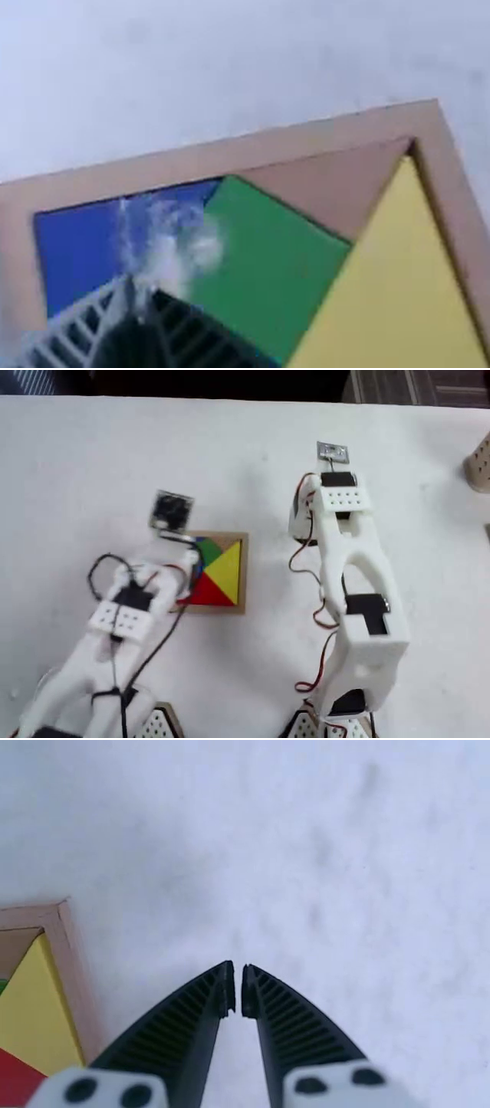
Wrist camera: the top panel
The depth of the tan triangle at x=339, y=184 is 17 cm.
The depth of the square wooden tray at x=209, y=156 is 17 cm.
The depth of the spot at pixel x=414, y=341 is 17 cm.
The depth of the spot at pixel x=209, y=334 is 11 cm.
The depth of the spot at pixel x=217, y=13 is 19 cm.
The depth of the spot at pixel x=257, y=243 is 16 cm.
